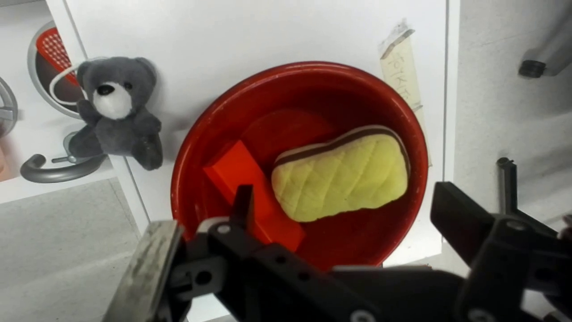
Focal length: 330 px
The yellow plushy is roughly 47 millimetres across.
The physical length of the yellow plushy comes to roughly 86 millimetres.
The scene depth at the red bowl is 176 millimetres.
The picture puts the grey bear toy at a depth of 175 millimetres.
